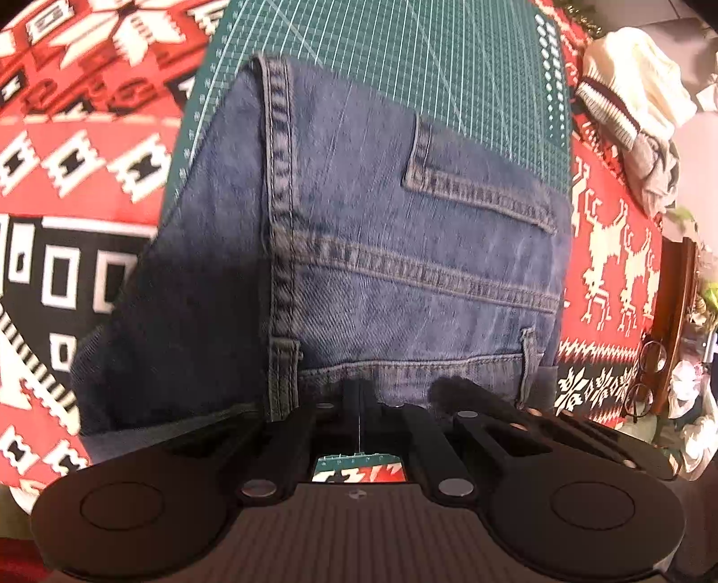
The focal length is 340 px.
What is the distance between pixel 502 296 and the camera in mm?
189

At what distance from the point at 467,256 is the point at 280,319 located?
0.103 metres

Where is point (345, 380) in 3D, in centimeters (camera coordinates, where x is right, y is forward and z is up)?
(-0.6, 15.6, -3.2)

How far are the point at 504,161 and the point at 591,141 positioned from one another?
20.3 centimetres

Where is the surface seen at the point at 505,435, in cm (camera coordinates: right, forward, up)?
(4.1, 8.4, -3.5)

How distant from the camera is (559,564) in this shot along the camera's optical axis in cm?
3.4

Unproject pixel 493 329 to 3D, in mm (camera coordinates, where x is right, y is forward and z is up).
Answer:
(82, 192, -10)

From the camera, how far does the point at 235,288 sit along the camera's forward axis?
140 millimetres

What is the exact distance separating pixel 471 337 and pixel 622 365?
35.5 cm

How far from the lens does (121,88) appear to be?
0.109m

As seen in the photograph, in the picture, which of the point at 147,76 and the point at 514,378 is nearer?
the point at 147,76

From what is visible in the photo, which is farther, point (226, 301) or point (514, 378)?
point (514, 378)

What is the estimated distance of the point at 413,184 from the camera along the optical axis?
0.150 m

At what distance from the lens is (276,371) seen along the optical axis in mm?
142

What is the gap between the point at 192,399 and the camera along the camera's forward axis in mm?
138

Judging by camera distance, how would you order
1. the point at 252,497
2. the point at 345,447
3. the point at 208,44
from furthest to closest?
1. the point at 208,44
2. the point at 345,447
3. the point at 252,497

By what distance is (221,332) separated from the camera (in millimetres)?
140

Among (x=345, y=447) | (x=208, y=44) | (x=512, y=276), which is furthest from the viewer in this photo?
(x=512, y=276)

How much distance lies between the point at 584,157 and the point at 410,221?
256 millimetres

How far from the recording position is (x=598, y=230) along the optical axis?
0.909 feet

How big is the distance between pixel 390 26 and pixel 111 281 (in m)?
0.224

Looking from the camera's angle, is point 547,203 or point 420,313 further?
point 547,203

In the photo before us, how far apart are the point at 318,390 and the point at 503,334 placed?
0.392 ft
